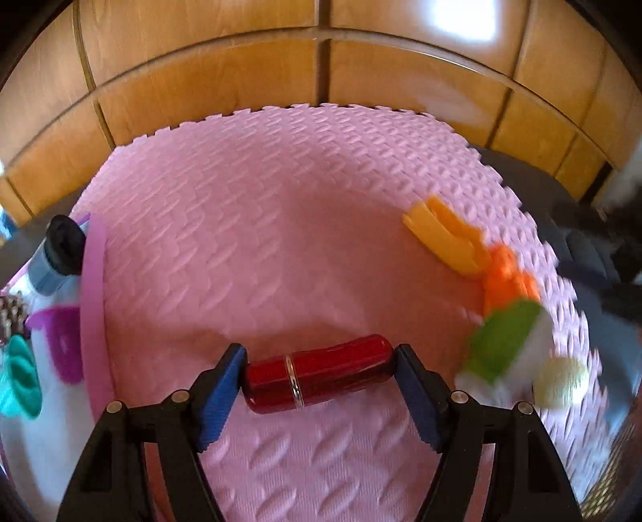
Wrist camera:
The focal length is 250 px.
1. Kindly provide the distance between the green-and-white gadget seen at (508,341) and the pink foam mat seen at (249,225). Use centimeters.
About 18.1cm.
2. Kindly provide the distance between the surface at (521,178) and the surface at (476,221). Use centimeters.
About 26.7cm.
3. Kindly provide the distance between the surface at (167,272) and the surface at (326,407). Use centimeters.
About 13.8cm.
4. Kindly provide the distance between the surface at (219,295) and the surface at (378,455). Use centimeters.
About 13.1cm.
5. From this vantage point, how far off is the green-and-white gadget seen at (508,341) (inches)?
Estimated at 3.5in.
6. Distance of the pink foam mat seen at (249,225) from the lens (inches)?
It's about 7.0in away.
